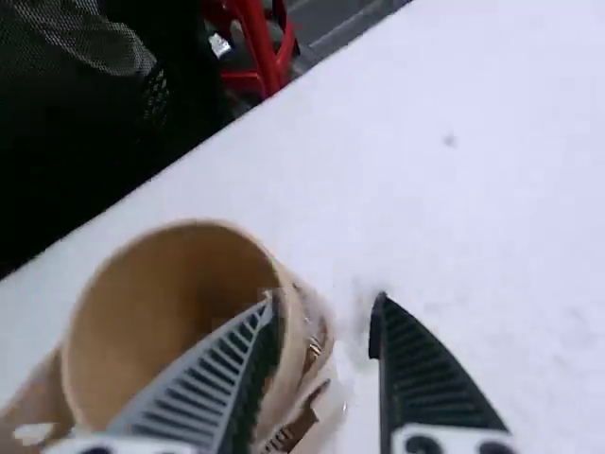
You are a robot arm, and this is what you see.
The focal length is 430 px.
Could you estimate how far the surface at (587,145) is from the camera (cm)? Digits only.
29.4

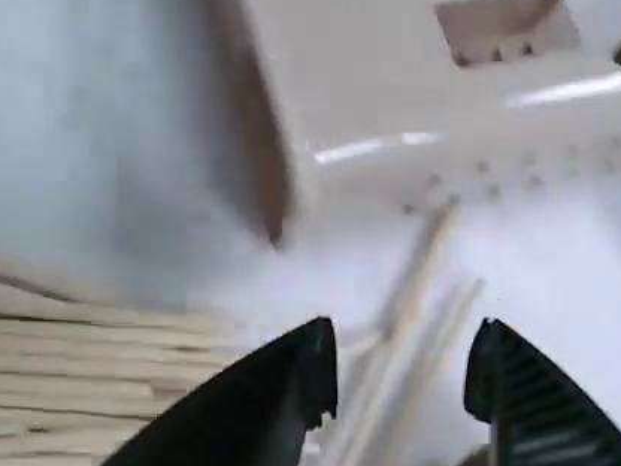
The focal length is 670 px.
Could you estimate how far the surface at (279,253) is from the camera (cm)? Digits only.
24.0

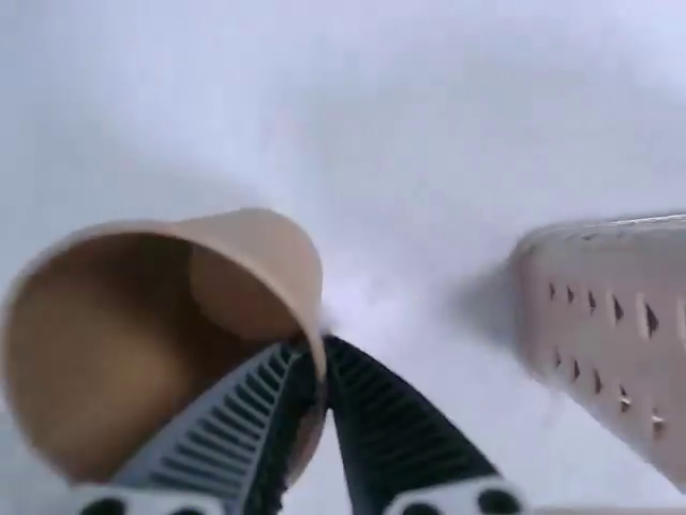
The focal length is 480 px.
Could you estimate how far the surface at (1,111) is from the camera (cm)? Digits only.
20.9

